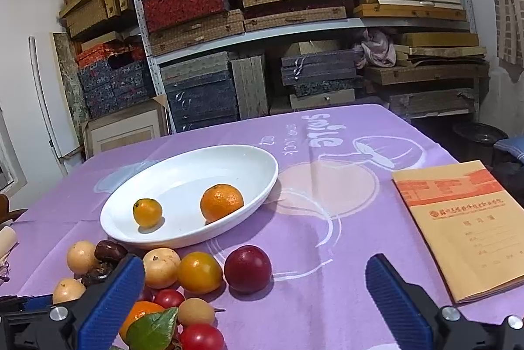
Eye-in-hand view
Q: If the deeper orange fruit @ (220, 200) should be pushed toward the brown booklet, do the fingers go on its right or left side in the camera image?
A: Left
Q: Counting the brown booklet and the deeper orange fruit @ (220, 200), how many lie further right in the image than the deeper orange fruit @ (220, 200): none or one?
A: One
